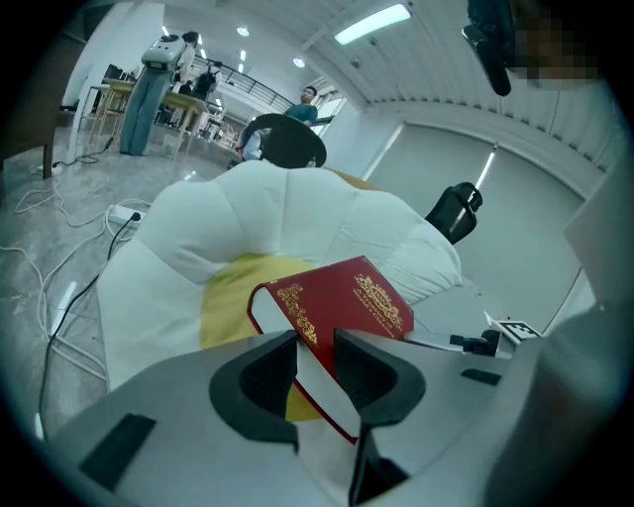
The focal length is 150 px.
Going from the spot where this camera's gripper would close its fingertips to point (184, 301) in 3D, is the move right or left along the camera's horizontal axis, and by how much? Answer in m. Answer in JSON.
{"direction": "left", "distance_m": 0.194}

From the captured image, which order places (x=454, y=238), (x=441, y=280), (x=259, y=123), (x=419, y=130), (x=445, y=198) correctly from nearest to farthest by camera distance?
1. (x=441, y=280)
2. (x=259, y=123)
3. (x=445, y=198)
4. (x=454, y=238)
5. (x=419, y=130)

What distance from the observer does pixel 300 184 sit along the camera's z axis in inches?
17.28

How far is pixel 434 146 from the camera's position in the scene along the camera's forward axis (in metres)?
1.720

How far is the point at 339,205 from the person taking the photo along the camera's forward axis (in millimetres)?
463

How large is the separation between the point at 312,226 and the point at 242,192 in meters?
0.211

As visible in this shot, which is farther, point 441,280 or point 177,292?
point 441,280

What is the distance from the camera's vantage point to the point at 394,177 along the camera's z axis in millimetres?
2176

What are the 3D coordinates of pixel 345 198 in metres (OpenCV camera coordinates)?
(0.098, -0.186, 0.474)

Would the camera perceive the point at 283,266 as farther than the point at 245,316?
Yes

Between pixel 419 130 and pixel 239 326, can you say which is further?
pixel 419 130

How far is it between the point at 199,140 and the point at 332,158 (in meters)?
2.835

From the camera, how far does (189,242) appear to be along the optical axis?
20.7 centimetres

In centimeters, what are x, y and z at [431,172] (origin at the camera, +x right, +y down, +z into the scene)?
(174.4, -123.1, 175.6)

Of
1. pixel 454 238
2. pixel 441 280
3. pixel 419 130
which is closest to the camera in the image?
pixel 441 280

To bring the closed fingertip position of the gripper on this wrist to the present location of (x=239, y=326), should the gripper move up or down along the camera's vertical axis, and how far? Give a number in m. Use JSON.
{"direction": "down", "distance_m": 0.048}

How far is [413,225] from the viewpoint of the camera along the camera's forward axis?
0.443 meters

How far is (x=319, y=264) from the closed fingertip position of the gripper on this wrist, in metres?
0.334

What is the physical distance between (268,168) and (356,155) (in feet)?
10.090

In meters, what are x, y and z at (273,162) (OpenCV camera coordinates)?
(-0.236, -0.519, 0.754)

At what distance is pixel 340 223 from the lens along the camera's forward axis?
0.459 m

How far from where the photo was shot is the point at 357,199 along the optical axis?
1.580 feet

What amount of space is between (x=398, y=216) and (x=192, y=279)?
55.7 cm

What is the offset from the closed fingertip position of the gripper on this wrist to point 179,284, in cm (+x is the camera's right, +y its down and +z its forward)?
(-21.0, -0.8, 6.5)

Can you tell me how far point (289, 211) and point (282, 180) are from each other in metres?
0.099

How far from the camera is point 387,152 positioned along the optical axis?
2.320 metres

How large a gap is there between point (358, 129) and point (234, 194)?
3.880 m
